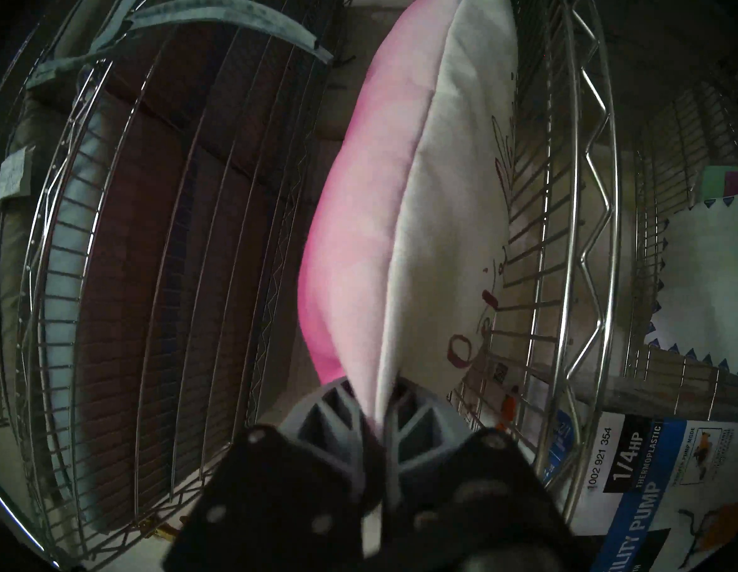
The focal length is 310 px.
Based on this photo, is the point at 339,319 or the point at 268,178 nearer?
the point at 339,319

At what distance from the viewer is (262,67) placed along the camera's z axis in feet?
1.477

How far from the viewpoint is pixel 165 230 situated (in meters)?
0.333

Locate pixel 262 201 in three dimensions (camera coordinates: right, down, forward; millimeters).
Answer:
(-189, -151, 541)

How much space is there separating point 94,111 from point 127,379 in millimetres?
265

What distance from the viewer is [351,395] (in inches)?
4.13

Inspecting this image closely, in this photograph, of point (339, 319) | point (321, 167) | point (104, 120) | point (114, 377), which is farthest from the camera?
point (321, 167)

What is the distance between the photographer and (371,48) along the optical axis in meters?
0.731

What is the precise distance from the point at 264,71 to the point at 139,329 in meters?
0.427

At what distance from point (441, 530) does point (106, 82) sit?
36.5 cm

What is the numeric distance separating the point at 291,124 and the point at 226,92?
0.216m

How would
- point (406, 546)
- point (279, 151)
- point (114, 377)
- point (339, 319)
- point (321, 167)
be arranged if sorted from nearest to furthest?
1. point (406, 546)
2. point (339, 319)
3. point (114, 377)
4. point (279, 151)
5. point (321, 167)

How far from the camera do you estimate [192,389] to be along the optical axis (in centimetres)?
41.3

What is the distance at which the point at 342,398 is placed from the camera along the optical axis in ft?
0.326

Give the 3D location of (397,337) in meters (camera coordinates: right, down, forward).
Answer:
(0.011, 0.019, 0.111)

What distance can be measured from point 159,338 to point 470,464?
388 millimetres

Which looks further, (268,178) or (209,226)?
(268,178)

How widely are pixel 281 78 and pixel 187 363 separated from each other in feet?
1.625

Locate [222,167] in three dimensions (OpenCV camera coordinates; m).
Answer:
(-0.204, -0.165, 0.415)

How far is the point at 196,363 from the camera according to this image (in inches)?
16.46

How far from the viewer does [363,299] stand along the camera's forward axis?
11.5 cm

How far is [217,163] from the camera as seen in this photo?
0.402 meters

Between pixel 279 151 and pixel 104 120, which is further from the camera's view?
pixel 279 151
